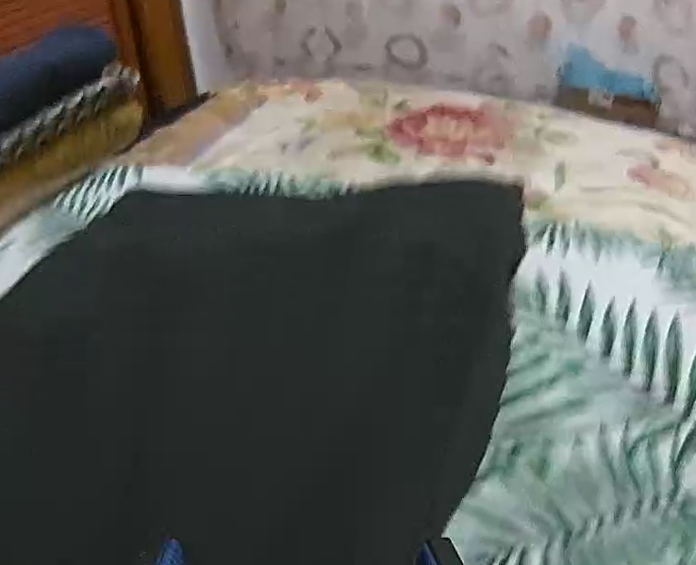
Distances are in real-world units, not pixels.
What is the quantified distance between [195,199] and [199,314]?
11.4 centimetres

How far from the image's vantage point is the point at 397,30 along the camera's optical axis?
1.918 meters

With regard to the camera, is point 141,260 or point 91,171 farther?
point 91,171

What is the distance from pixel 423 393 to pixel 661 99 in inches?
75.06

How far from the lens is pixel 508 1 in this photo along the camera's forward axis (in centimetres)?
172.8

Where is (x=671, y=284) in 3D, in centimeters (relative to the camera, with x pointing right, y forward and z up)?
(15.8, 25.3, 0.6)

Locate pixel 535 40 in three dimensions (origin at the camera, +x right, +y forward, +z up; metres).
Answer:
(0.626, 1.764, 0.831)

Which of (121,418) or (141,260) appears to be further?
(141,260)

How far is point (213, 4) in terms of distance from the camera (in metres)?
2.066

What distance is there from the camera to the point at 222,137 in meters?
1.143

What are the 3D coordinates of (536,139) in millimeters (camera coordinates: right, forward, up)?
(385, 1133, 305)

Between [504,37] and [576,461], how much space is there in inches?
75.30

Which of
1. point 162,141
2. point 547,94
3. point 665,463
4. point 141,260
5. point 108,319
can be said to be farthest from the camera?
point 547,94

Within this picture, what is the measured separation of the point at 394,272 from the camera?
24.0 centimetres

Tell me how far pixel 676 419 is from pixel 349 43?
2.044 metres

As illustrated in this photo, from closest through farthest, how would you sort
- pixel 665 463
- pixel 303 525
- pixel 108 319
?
pixel 303 525 < pixel 665 463 < pixel 108 319

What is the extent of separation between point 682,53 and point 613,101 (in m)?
0.347

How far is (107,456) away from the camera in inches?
6.71

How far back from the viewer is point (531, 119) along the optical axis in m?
1.234

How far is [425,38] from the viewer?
1.900 metres

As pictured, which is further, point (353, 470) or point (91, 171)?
point (91, 171)

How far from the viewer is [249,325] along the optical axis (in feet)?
0.719

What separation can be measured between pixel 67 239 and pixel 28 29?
953 mm
